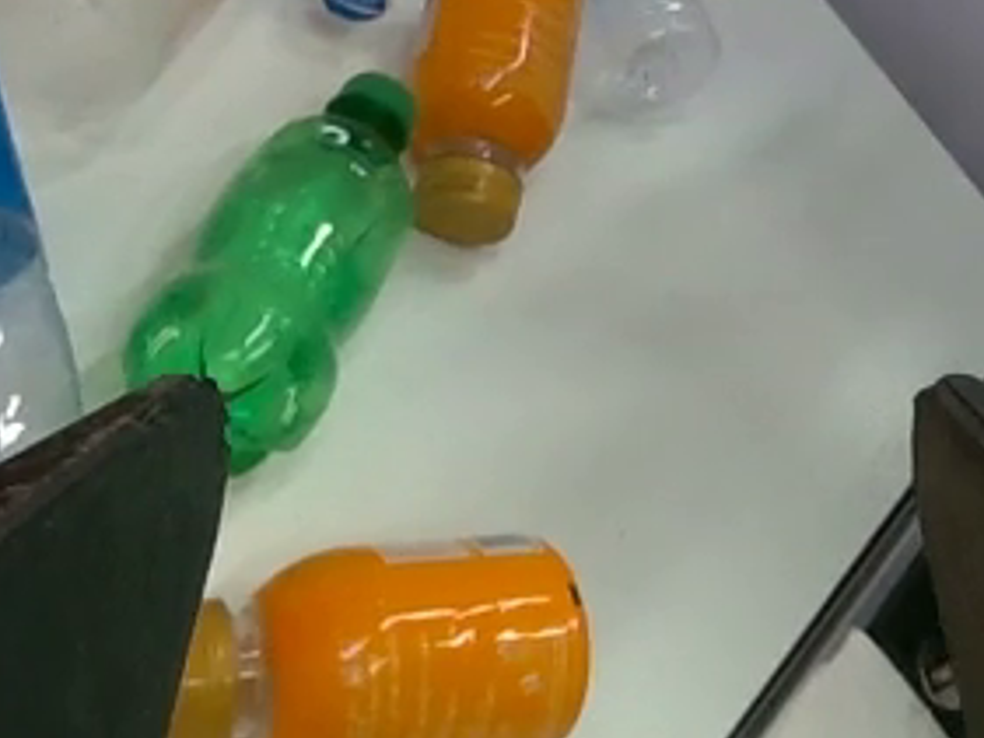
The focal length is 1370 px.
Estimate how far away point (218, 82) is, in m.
0.50
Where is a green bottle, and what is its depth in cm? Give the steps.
Location: (302, 239)
Edge pixels: (211, 210), (363, 309)
Apparent size = sqrt((363 - 211)^2 + (309 - 210)^2) = 181 px
Real size ≈ 5.6 cm
Distance from the camera = focal length * real size / apparent size = 1370 * 5.6 / 181 = 42.4 cm
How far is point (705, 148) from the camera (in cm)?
67.8
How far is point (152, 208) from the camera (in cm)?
45.6
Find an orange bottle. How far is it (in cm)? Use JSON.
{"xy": [379, 662], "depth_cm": 36.1}
